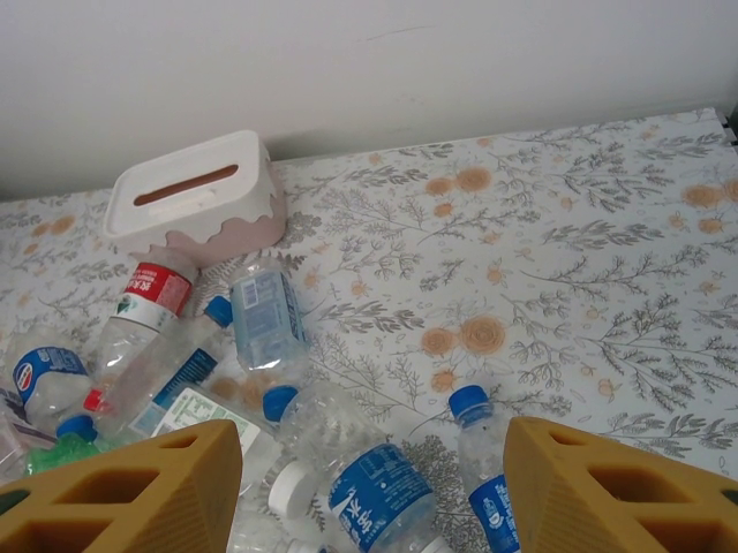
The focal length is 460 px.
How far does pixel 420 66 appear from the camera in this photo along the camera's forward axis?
0.55 meters

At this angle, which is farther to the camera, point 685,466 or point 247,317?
point 247,317

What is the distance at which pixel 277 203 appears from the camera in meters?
0.53

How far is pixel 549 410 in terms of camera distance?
1.177 ft

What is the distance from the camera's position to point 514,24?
0.50 meters

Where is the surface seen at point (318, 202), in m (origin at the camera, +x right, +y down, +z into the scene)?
(-0.064, -0.092, 0.570)

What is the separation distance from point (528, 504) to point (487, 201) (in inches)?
17.68

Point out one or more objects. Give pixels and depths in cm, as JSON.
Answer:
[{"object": "blue-labelled bottle", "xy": [375, 495], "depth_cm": 29.5}]

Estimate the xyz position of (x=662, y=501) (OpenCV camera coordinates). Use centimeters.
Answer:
(4.4, 3.4, 6.7)

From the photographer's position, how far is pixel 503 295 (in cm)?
42.9

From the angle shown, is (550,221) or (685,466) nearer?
(685,466)

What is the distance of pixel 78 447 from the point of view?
0.40 meters

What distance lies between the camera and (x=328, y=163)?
2.006 ft

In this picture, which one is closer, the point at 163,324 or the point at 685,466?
the point at 685,466

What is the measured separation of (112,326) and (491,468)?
0.38 meters

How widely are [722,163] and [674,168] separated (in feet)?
0.14

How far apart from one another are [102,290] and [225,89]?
309mm

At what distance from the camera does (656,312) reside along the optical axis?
0.38 meters
